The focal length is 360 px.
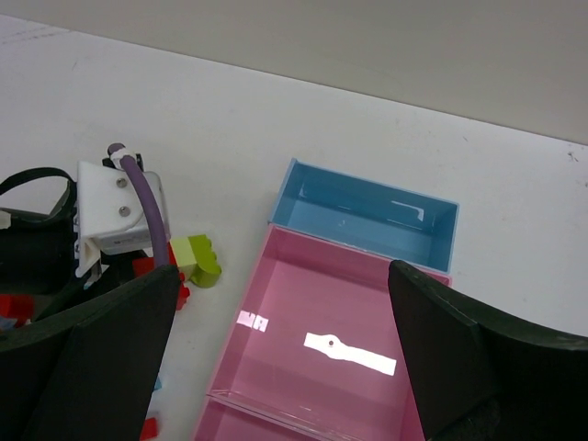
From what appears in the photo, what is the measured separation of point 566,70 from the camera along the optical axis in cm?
38.0

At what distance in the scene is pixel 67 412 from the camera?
7.7 cm

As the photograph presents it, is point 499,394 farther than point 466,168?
No

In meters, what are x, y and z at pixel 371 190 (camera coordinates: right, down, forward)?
(0.076, -0.032, 0.363)

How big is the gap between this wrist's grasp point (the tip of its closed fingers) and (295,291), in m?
0.232

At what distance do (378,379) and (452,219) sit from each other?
16.6cm

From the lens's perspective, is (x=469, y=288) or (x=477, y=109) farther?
(x=477, y=109)

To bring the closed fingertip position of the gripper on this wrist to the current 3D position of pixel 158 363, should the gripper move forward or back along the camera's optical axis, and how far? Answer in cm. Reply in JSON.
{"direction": "back", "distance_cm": 2.3}

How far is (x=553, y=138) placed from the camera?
1.512 feet

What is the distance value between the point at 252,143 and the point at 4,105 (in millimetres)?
353

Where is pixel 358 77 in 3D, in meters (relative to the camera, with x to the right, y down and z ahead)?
(0.082, -0.190, 0.472)

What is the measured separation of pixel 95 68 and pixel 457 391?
0.609 metres

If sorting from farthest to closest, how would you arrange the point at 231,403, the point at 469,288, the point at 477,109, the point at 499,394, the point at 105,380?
1. the point at 477,109
2. the point at 469,288
3. the point at 231,403
4. the point at 105,380
5. the point at 499,394

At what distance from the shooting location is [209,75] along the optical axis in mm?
513

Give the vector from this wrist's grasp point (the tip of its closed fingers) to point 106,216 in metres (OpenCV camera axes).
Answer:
(-0.105, -0.023, 0.060)

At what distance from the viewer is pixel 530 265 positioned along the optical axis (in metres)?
0.389

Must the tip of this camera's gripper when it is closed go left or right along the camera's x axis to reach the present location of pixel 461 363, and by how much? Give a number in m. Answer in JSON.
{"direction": "right", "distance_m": 0.044}

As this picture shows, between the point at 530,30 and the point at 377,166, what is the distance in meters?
0.201

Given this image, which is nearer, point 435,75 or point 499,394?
point 499,394

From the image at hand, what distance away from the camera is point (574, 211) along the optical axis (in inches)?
16.35

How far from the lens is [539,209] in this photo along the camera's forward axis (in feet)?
1.370

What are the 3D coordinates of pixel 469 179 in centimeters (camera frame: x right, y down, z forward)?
(21.0, -5.2, 43.5)

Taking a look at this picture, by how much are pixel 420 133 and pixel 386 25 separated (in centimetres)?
13.8

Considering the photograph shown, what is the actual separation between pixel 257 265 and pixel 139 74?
1.228ft

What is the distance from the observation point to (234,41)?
0.482 m

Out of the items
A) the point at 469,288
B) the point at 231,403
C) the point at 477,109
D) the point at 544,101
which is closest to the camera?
the point at 231,403

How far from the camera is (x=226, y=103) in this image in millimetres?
491
